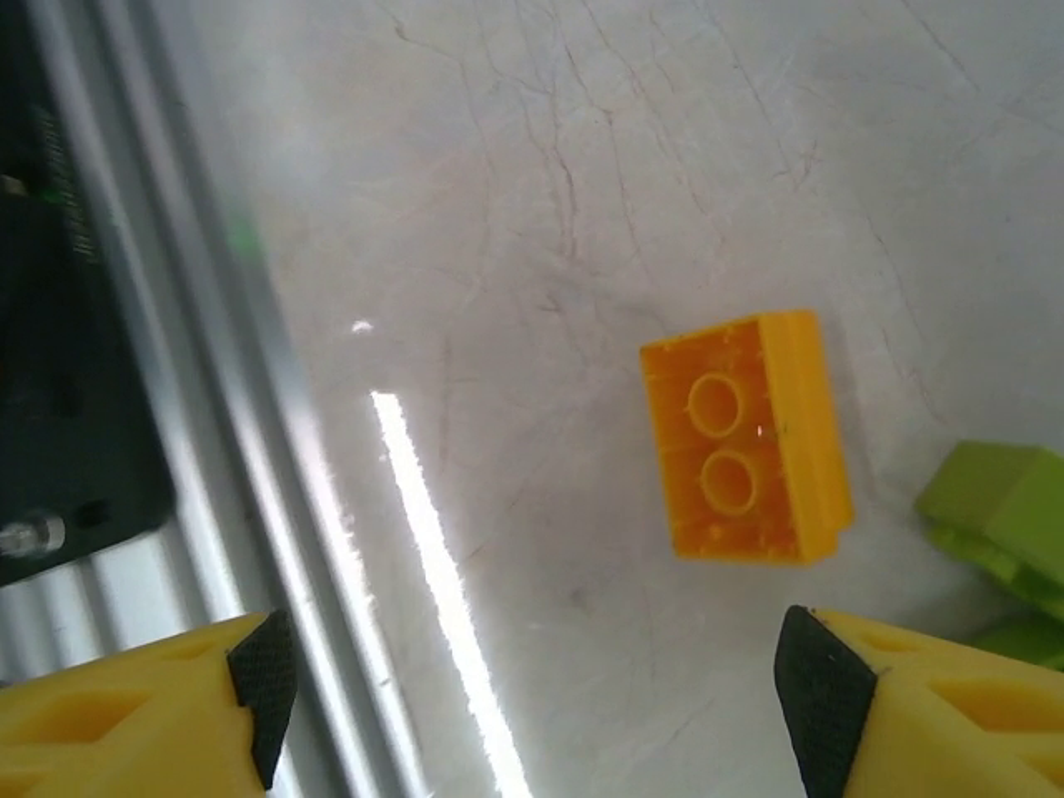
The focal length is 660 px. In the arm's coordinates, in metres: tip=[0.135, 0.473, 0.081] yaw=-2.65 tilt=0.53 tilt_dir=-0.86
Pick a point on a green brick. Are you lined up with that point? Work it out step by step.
Green brick: at (998, 507)
Going straight down, the gripper lands at: (568, 558)
Gap right in the image: about 0.081 m
Gap up in the image: about 0.016 m
Image right, in the arm's axes = (cos(yaw), sin(yaw)) = (cos(-2.65), sin(-2.65)) = (-0.882, -0.472)
Image up, in the arm's axes = (-sin(yaw), cos(yaw)) = (0.472, -0.882)
Move = gap right * image right + gap up * image up = 0.081 * (-0.882, -0.472) + 0.016 * (0.472, -0.882) = (-0.064, -0.052) m
Target = tip + move = (0.135, 0.473) + (-0.064, -0.052) = (0.071, 0.421) m
Length of the move = sqrt((-0.064)^2 + (-0.052)^2) = 0.082 m
Lined up (within 0.02 m)? 0.082 >= 0.02, so no
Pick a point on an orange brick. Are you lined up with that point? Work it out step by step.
Orange brick: at (748, 439)
Going straight down, the gripper lands at: (568, 558)
Gap right in the image: about 0.038 m
Gap up in the image: about 0.028 m
Image right, in the arm's axes = (cos(yaw), sin(yaw)) = (cos(-2.65), sin(-2.65)) = (-0.882, -0.472)
Image up, in the arm's axes = (-sin(yaw), cos(yaw)) = (0.472, -0.882)
Move = gap right * image right + gap up * image up = 0.038 * (-0.882, -0.472) + 0.028 * (0.472, -0.882) = (-0.020, -0.043) m
Target = tip + move = (0.135, 0.473) + (-0.020, -0.043) = (0.115, 0.430) m
Length of the move = sqrt((-0.020)^2 + (-0.043)^2) = 0.047 m
Lined up (within 0.02 m)? 0.047 >= 0.02, so no
